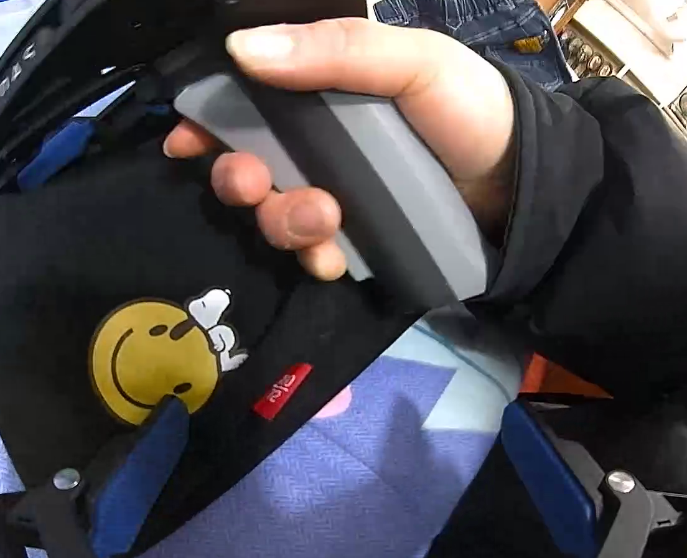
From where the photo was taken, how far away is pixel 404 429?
14.7 centimetres

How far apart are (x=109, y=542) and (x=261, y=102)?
117 millimetres

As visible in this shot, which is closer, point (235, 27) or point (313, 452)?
point (235, 27)

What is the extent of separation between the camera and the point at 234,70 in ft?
0.326

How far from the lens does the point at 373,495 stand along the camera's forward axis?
125 millimetres

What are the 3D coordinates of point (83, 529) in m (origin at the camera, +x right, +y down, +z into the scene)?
(-0.048, 0.046, 0.047)

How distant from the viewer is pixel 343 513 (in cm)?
11.8

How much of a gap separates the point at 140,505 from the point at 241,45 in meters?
0.112

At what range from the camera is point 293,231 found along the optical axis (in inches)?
4.23

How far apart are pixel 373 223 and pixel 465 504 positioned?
0.395ft

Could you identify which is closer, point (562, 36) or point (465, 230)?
point (465, 230)

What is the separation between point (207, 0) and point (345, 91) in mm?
44

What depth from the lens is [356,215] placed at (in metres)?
0.109

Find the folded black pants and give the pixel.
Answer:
(95,244)

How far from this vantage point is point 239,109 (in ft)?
0.338

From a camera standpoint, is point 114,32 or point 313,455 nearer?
point 114,32

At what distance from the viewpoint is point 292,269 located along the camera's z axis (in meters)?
0.142

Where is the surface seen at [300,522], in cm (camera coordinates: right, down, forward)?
(-1.5, 8.3, 11.1)
